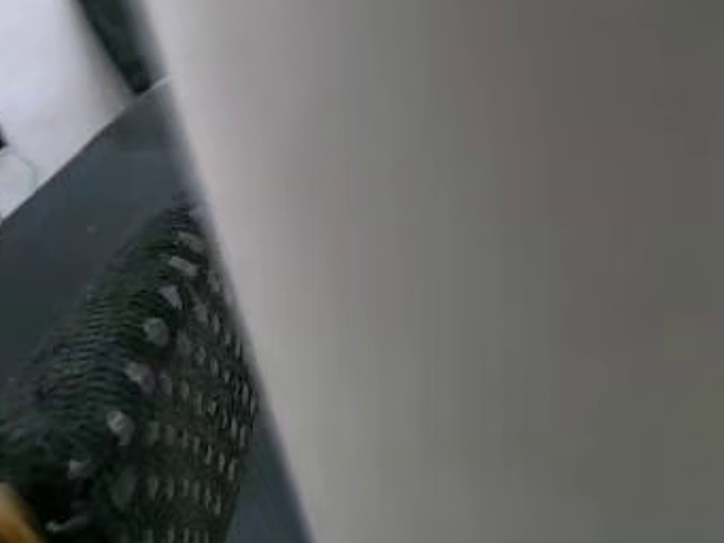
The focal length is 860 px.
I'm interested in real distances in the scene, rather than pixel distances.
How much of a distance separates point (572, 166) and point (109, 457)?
0.036m

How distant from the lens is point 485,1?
4.1 cm

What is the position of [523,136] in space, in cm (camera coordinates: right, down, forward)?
(0.9, -0.7, 4.5)

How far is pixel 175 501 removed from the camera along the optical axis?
0.067 m

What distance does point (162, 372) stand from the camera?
0.066m

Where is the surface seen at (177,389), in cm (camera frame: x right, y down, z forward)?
(-1.3, 0.9, 6.7)

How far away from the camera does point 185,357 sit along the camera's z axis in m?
0.069

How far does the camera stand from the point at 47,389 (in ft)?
0.203

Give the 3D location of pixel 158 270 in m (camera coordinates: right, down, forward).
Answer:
(-0.016, 0.000, 0.071)

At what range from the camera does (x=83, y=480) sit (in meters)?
0.059

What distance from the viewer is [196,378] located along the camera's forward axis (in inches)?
2.73

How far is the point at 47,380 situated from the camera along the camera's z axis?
6.3 centimetres

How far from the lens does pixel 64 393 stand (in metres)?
0.062

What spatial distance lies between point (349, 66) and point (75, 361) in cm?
3.2
